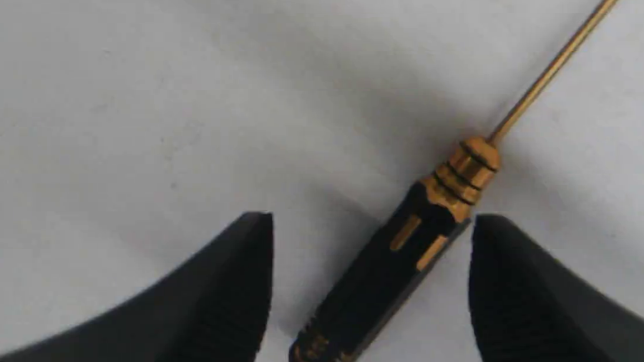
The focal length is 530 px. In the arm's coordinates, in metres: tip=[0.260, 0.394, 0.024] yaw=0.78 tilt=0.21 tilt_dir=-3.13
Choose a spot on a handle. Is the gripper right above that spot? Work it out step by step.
Handle: pixel (397, 264)
Going straight down, the gripper lands at: (388, 201)
Gap right in the image ≈ 0.004 m
Gap up in the image ≈ -0.013 m
Image right, in the arm's axes = (cos(yaw), sin(yaw)) = (cos(0.78), sin(0.78)) = (0.711, 0.703)
Image up, in the arm's axes = (-sin(yaw), cos(yaw)) = (-0.703, 0.711)
Move = gap right × image right + gap up × image up = 0.004 × (0.711, 0.703) + (-0.013) × (-0.703, 0.711) = (0.012, -0.006) m
Target = tip + move = (0.260, 0.394) + (0.012, -0.006) = (0.272, 0.388) m
Distance to move = √(0.012² + (-0.006)²) = 0.013 m
Lined up (within 0.02 m)? 0.013 < 0.02, so yes
